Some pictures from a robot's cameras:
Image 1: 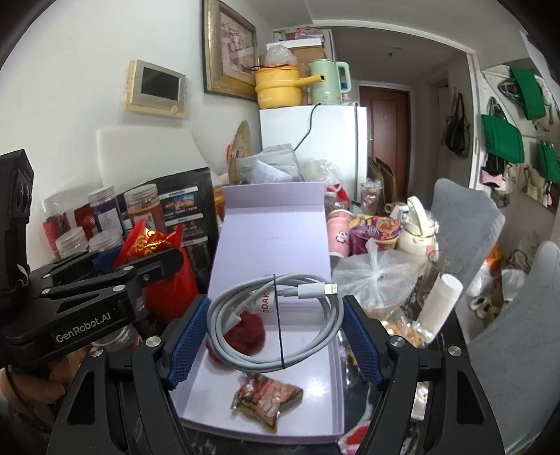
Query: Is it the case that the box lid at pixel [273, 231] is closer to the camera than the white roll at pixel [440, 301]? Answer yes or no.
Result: no
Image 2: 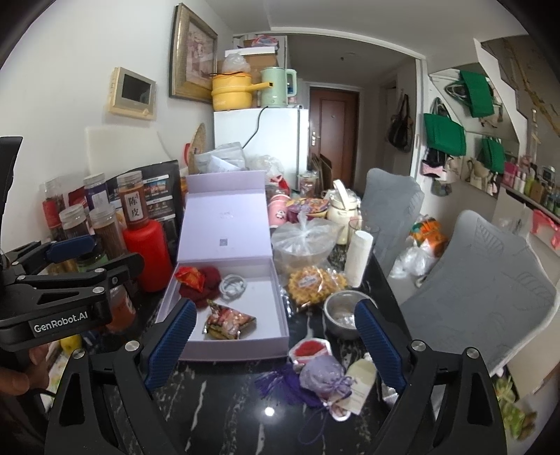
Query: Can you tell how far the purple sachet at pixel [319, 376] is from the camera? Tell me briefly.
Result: It's 249 millimetres away.
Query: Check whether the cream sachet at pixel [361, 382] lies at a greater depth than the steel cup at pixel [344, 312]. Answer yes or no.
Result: no
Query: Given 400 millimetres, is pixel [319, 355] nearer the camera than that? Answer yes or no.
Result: yes
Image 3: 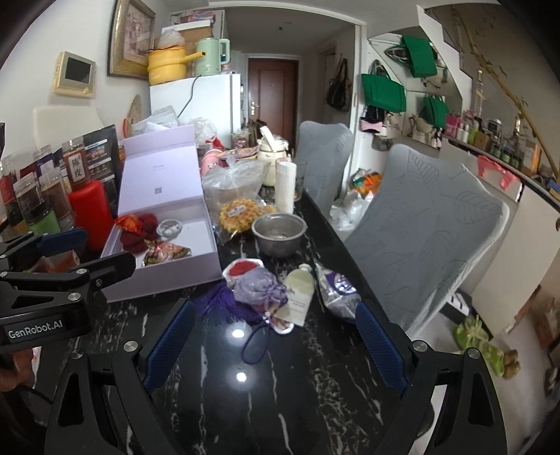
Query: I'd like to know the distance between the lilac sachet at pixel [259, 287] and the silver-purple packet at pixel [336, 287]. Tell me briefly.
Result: I get 107 millimetres.
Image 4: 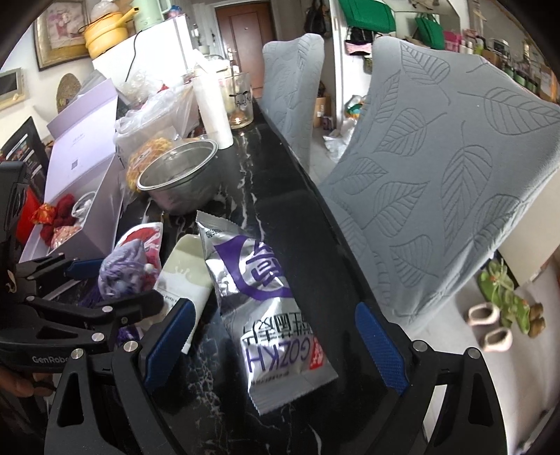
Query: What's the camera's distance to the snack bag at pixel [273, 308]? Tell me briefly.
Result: I'd say 101 millimetres.
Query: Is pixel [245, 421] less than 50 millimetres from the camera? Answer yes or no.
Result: no
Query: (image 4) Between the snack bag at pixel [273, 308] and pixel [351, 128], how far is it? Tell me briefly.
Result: About 1764 millimetres.
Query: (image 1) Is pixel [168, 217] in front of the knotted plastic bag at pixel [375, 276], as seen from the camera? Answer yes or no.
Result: no
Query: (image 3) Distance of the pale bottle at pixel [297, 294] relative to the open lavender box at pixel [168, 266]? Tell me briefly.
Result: That's roughly 199 millimetres.
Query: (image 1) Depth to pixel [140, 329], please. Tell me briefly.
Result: Pixel [140, 329] sits about 295 millimetres away.
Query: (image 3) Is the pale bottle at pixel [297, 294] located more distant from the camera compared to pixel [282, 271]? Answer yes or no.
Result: no
